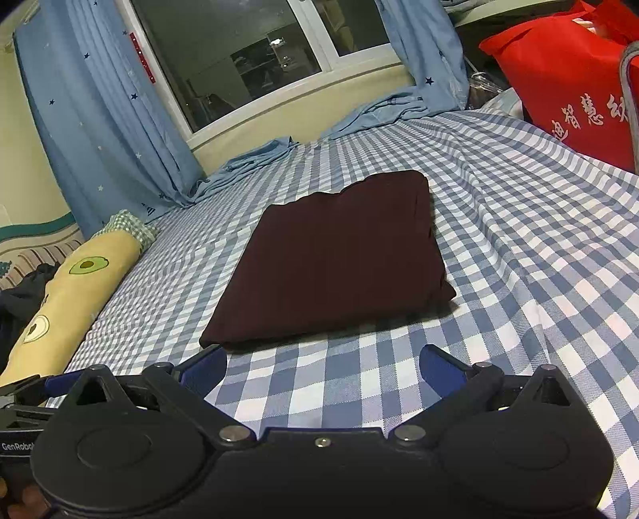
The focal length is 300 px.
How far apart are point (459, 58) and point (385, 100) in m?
0.393

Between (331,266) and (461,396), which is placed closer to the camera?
(461,396)

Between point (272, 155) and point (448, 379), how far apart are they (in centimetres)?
133.9

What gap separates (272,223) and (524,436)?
50.9 centimetres

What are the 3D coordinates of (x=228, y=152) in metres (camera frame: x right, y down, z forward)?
(-0.487, -0.626, 1.372)

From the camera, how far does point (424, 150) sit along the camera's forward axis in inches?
25.60

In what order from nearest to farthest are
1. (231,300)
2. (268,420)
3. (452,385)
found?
(452,385) → (268,420) → (231,300)

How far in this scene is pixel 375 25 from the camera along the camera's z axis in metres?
1.071

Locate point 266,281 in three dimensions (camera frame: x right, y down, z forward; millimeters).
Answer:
(-74, 8, 382)

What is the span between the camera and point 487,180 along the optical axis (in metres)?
0.422

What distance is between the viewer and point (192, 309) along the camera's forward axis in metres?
0.473

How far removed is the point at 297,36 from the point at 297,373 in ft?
5.194

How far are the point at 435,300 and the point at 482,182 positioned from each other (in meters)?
0.297

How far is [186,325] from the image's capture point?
0.436 meters

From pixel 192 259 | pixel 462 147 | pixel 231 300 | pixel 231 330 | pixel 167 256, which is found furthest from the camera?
pixel 167 256

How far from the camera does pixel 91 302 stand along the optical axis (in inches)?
26.74

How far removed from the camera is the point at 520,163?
426mm

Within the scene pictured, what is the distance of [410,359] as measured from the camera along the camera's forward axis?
0.239m

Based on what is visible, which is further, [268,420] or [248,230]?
[248,230]

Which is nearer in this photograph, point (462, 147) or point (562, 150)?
point (562, 150)

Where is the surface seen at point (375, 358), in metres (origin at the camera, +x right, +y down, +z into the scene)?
(0.045, 0.073, 0.254)

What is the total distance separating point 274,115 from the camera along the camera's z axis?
1.291 metres

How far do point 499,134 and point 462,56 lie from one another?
1.852 feet
